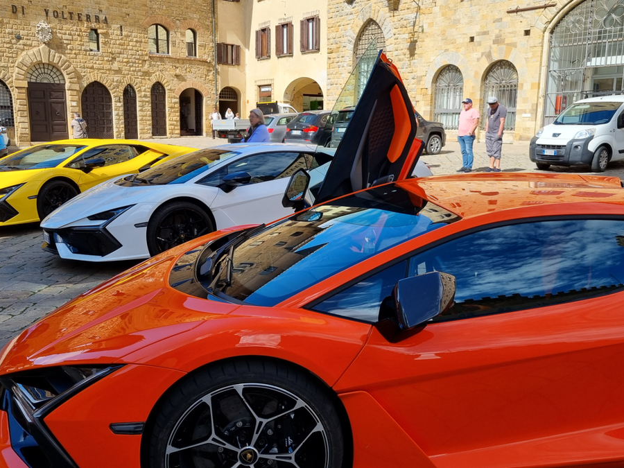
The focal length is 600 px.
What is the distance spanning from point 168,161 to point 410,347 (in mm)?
5859

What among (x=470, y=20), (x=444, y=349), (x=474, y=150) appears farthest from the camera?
(x=470, y=20)

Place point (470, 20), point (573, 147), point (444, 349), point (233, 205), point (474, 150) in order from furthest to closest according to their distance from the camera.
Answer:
point (470, 20), point (474, 150), point (573, 147), point (233, 205), point (444, 349)

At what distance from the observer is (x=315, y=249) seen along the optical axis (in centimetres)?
261

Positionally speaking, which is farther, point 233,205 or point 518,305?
point 233,205

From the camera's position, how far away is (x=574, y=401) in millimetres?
2150

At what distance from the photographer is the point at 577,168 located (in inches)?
589

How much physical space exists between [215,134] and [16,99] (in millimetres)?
9467

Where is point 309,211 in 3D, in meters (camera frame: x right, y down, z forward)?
(-0.01, -0.12, 3.28)

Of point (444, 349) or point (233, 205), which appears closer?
point (444, 349)

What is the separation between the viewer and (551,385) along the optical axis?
2.14 metres

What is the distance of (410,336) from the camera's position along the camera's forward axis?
2.13 meters

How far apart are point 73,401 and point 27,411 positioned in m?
0.25

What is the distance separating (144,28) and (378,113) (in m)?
30.5

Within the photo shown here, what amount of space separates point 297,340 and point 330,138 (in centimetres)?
299

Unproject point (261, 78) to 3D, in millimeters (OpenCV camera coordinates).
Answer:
(-2925, -9035, 35152)

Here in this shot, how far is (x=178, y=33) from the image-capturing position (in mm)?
32897

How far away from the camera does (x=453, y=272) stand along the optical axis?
7.52 feet

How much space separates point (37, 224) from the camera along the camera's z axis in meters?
8.91

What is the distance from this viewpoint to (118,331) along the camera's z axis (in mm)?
2284

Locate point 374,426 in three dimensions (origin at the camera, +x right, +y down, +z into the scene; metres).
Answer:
(0.22, 0.68, 2.14)

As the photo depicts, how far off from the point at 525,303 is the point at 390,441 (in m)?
0.71
